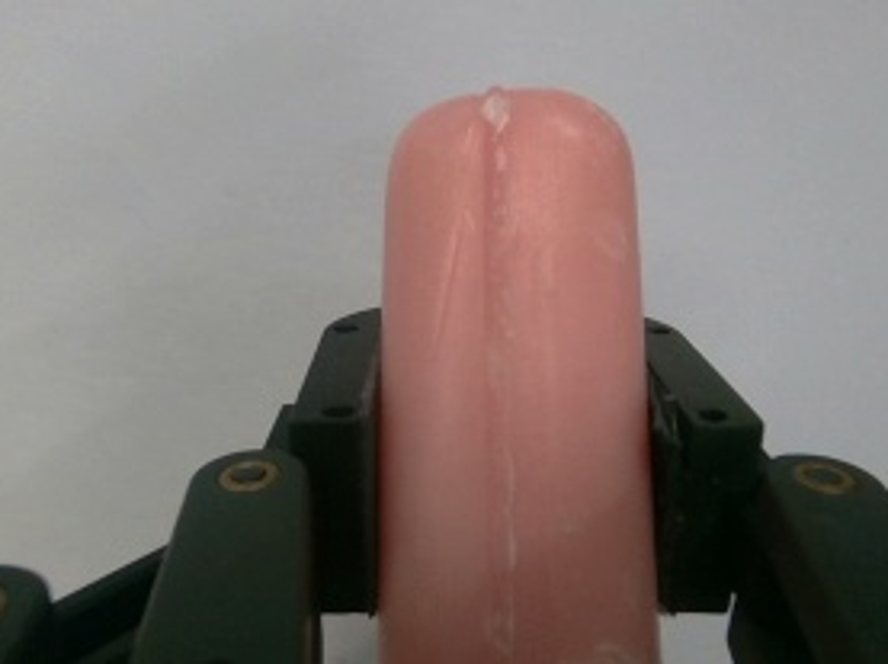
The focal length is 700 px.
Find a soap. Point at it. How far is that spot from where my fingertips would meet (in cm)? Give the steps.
Where the fingertips would meet: at (483, 355), depth ~ 10.8 cm
Soap: at (514, 604), depth ~ 7.2 cm
Ahead = object depth - fingertip depth = 7.2 - 10.8 = -3.6 cm
Right of the fingertips ~ 0.2 cm
Down from the fingertips ~ 2.7 cm
Straight-line distance = sqrt(ahead**2 + right**2 + down**2) = sqrt((-3.6)**2 + 0.2**2 + 2.7**2) = 4.5 cm
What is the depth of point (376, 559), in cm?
8.4
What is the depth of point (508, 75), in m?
0.172
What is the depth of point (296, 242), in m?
0.158
